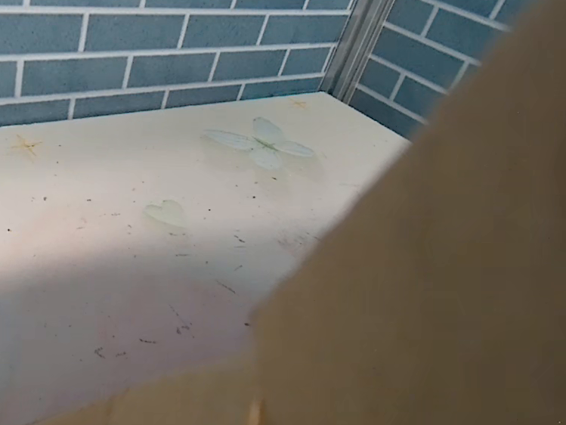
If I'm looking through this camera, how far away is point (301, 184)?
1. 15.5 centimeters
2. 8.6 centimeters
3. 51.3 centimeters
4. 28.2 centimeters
3. 51.3 centimeters
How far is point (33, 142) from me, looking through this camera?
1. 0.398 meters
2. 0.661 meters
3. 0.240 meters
1. 0.398 meters
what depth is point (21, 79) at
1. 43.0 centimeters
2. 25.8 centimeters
1. 43.0 centimeters
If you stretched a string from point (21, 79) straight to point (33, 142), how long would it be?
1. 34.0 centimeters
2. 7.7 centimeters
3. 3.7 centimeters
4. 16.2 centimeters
2. 7.7 centimeters
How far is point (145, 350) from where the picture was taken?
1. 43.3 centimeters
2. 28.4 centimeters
2. 28.4 centimeters
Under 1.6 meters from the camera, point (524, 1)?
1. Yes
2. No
1. Yes
